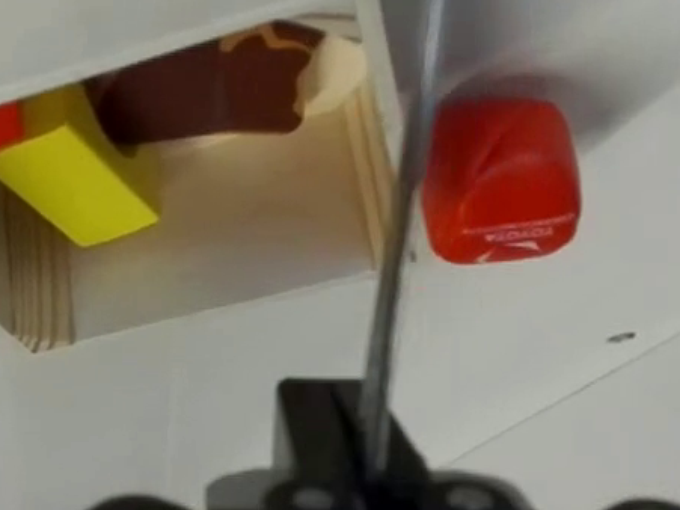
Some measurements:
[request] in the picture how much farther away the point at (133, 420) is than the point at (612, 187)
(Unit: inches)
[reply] 5.5 in
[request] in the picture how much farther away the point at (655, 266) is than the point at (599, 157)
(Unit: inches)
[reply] 3.8 in
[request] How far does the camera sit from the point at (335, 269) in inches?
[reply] 13.4 in
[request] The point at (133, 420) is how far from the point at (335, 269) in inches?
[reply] 11.4 in
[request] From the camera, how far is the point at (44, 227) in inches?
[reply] 13.9 in
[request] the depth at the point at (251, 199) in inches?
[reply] 13.9 in
